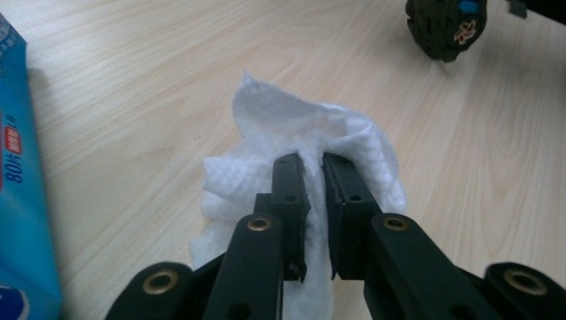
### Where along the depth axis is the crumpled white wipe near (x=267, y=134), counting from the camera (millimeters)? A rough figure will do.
About 114 mm from the camera.

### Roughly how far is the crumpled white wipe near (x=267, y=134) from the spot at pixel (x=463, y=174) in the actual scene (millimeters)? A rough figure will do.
Straight line: 138 mm.

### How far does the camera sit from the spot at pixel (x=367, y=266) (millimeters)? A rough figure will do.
About 74 mm.

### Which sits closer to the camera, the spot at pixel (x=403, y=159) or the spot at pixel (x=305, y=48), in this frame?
Looks like the spot at pixel (x=403, y=159).

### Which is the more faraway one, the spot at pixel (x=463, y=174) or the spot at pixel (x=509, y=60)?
The spot at pixel (x=509, y=60) is more distant.

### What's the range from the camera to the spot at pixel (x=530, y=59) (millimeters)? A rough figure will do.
About 288 mm.

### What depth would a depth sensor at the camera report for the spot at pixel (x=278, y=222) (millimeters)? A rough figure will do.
Looks like 68 mm.

